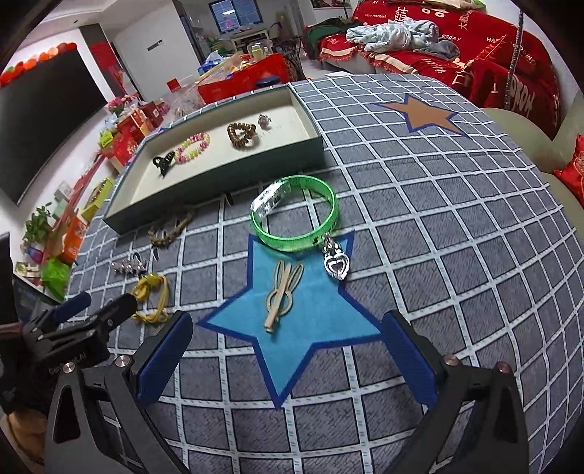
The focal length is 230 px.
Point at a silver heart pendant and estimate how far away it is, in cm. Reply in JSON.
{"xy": [336, 264], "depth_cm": 15.7}
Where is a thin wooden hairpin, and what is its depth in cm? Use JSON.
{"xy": [281, 298], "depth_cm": 15.4}
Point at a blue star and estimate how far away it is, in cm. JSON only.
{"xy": [292, 328], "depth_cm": 14.4}
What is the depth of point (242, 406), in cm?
12.1
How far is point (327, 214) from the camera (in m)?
0.186
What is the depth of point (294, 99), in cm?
29.0
